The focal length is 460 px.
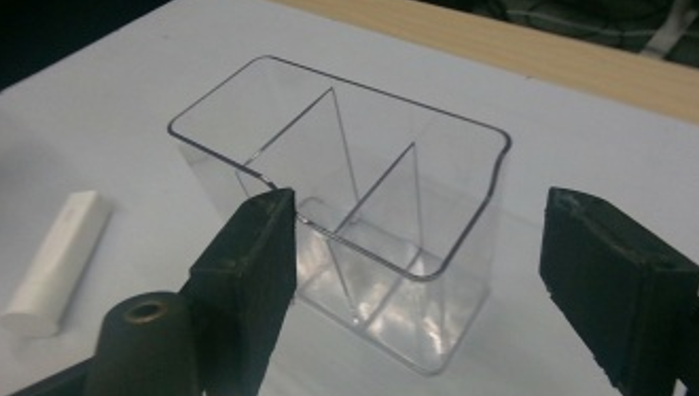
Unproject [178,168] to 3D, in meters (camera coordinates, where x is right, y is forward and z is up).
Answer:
(-0.121, 0.335, 0.021)

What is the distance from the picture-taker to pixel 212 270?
0.225 ft

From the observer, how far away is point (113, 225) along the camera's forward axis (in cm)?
30.8

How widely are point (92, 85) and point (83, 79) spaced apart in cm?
1.9

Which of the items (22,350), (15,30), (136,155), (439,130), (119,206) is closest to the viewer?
(439,130)

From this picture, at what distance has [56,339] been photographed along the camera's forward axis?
0.257 metres

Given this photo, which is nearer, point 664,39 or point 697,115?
point 697,115

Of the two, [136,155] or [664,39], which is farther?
[664,39]

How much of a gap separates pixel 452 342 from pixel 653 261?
159mm

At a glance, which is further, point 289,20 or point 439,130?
point 289,20

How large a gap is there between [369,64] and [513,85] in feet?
0.392

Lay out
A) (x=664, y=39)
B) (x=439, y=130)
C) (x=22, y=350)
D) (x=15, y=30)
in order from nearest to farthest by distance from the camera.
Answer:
(x=439, y=130), (x=22, y=350), (x=15, y=30), (x=664, y=39)

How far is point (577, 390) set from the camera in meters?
0.195

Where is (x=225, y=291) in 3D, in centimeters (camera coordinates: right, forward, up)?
(-1.8, 6.8, -1.4)

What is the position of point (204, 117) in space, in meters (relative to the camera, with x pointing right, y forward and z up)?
(-0.065, 0.211, 0.036)

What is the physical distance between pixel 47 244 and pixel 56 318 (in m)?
0.045

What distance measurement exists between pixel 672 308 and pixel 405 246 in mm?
197

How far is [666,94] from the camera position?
33.9 cm

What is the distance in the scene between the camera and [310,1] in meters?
0.513

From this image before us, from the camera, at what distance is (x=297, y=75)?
224 millimetres

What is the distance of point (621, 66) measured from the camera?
36.8cm

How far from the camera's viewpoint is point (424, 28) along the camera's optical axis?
0.444m
